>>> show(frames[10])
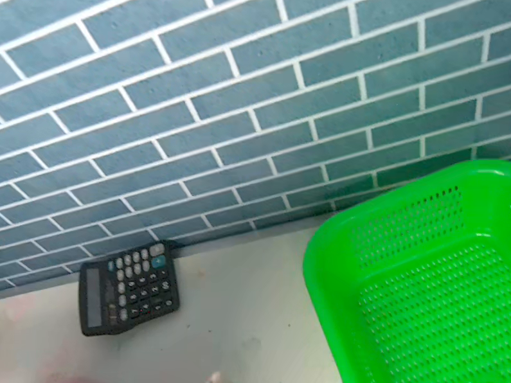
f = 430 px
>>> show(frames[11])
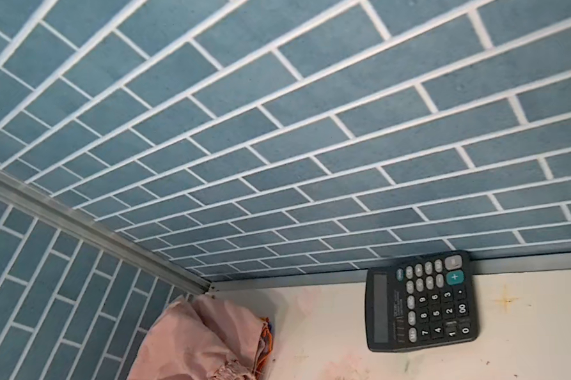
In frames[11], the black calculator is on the right.
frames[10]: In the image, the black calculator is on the left.
